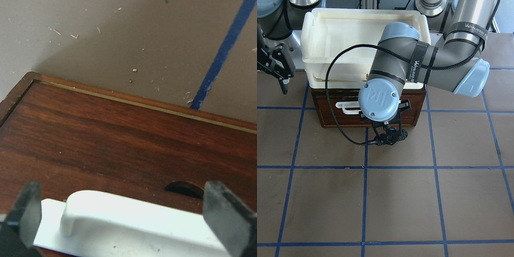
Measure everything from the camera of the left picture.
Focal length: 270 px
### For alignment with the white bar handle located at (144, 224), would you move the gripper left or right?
right

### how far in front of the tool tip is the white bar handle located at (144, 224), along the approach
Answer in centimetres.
2.1

